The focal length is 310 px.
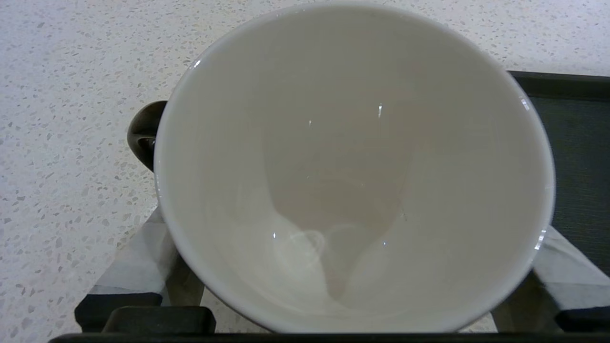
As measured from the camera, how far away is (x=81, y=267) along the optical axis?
141 millimetres

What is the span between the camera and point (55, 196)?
15.7 cm

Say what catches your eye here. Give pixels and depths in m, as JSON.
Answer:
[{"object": "mug", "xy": [352, 166], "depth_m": 0.140}]

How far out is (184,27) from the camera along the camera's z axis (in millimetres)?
209

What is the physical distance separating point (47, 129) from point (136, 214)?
0.267 ft

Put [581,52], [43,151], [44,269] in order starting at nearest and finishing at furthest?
[44,269]
[43,151]
[581,52]

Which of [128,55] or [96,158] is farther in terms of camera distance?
[128,55]

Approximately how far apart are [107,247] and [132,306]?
0.088 metres

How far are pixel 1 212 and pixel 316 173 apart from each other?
15.9cm

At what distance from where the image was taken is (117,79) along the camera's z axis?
191 mm

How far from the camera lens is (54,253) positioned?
0.144m

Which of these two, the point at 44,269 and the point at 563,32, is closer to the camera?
the point at 44,269

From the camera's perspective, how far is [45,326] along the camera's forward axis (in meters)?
0.131

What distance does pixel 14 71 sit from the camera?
19.6 cm

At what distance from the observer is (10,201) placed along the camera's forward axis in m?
0.156

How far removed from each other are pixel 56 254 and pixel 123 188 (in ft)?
0.134

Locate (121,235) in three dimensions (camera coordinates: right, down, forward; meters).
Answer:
(-0.088, 0.029, 0.147)

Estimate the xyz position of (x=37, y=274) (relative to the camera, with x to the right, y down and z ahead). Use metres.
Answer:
(-0.122, 0.045, 0.140)
